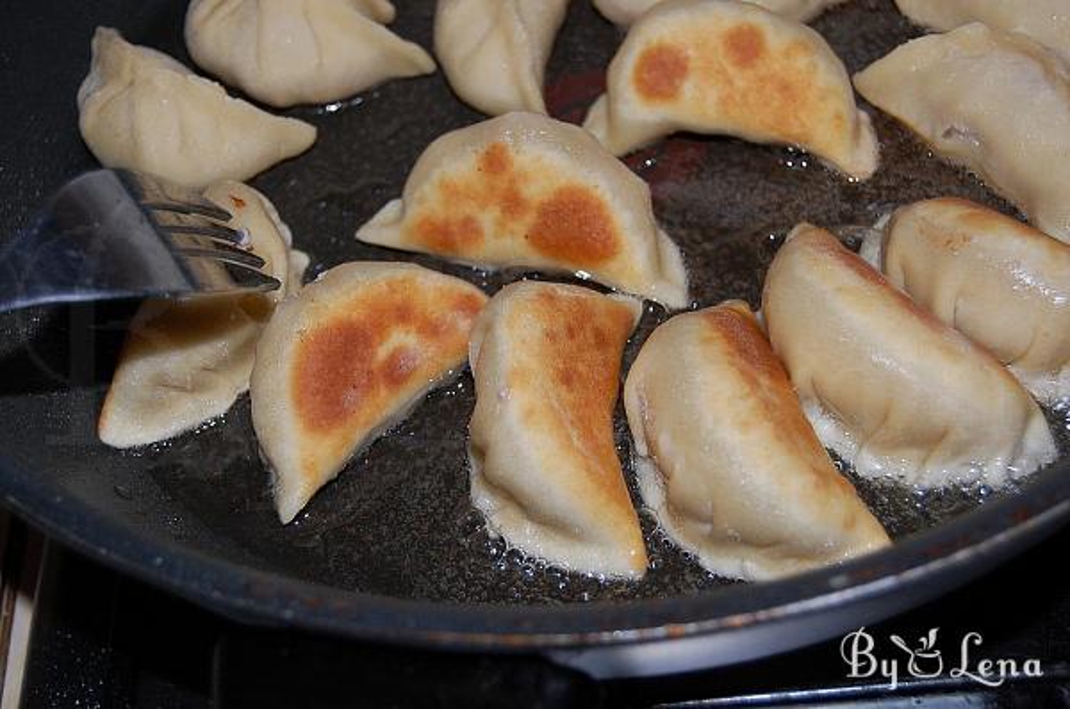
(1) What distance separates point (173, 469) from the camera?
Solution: I'd say 490 millimetres.
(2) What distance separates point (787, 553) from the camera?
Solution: I'd say 451 millimetres.
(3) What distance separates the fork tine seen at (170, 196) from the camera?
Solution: I'd say 470 millimetres.
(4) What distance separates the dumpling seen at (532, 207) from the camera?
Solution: I'd say 502 millimetres.
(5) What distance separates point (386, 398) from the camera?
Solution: I'd say 481 millimetres.
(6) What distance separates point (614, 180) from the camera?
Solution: I'd say 503 millimetres.
